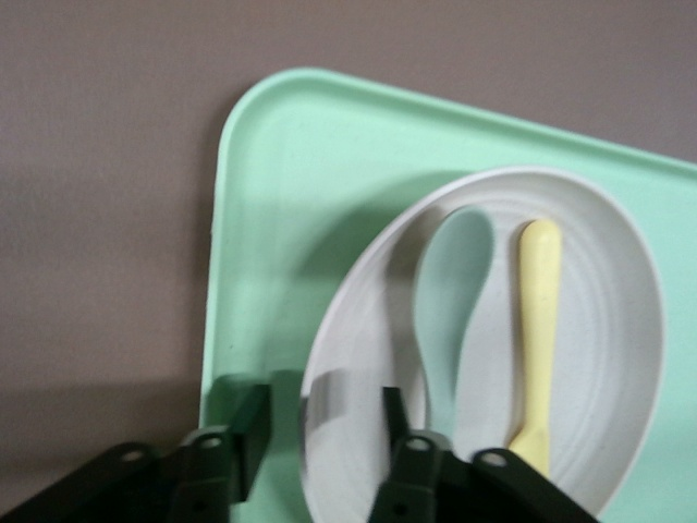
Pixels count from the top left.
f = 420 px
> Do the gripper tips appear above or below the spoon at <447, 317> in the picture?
The gripper tips appear below the spoon at <447, 317> in the picture.
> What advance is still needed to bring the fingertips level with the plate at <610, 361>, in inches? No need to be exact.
The plate at <610, 361> is 2 in ahead.
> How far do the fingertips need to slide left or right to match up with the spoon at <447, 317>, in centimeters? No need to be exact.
That's 5 cm to the right.
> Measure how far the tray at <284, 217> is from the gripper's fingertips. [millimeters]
82 mm, roughly.
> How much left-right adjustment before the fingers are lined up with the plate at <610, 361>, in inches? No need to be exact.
It's 6 in to the right.
